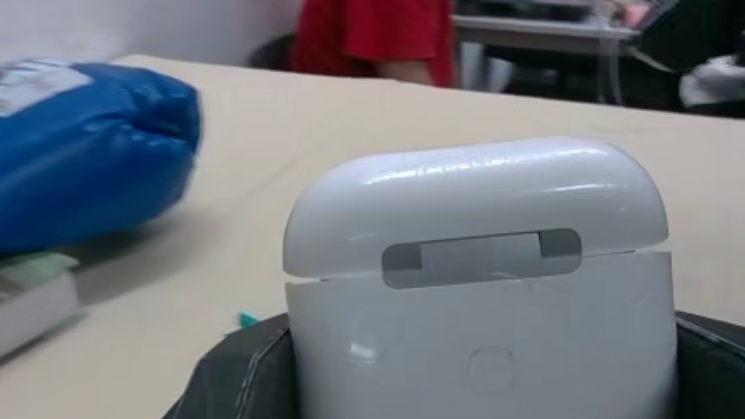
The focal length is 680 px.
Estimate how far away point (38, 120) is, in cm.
36.3
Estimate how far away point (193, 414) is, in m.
0.072
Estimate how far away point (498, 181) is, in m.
0.085
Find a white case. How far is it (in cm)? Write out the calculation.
Pixel: (510, 368)
Edge pixels: (293, 338), (671, 300)
Apparent span = √((671 - 293)² + (338 - 300)²) = 380 px
Real span ≈ 5.0 cm
Distance from the camera = focal length · real span / apparent span = 680 · 5.0 / 380 = 8.9 cm
